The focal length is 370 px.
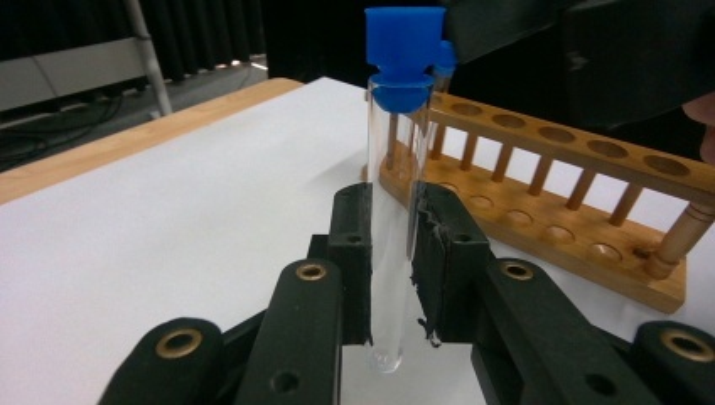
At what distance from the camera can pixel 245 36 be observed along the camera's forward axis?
7.372ft

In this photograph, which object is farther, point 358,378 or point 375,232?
point 358,378

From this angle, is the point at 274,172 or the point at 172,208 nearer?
the point at 172,208

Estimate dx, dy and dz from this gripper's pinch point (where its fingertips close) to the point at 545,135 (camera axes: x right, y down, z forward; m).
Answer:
(0.112, -0.051, 0.122)

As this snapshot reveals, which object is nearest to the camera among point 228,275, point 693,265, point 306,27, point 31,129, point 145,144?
point 228,275

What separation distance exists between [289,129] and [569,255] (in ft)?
0.973

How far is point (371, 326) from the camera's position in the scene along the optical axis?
97 millimetres

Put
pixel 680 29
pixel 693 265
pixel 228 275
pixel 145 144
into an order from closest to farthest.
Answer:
pixel 680 29
pixel 228 275
pixel 693 265
pixel 145 144

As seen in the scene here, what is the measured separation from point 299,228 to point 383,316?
19.4 centimetres

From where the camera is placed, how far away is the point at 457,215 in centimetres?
8.6

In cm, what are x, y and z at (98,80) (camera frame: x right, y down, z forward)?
(-102.4, -48.7, 143.5)

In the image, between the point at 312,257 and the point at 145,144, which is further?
the point at 145,144

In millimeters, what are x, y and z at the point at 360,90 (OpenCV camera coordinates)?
(3, -155, 504)

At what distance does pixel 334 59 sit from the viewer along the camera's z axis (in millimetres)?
1277

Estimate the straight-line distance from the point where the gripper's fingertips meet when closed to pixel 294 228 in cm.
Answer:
17.9

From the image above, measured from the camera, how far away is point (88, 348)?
0.200 m

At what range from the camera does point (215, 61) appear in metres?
2.185

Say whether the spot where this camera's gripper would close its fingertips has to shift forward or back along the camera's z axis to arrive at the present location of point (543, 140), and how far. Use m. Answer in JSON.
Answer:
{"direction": "forward", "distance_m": 0.118}

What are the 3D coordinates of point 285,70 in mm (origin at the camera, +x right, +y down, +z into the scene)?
(-281, -522, 1431)

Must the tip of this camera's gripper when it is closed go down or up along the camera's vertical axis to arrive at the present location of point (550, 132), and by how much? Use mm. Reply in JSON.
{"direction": "up", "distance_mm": 54}

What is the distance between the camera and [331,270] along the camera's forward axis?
0.072 metres

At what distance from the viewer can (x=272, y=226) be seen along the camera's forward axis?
0.926ft

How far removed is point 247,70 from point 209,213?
2226 millimetres

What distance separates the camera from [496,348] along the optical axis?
69 mm

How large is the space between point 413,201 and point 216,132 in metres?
0.367

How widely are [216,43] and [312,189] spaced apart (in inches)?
86.63

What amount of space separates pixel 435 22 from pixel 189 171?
324 millimetres
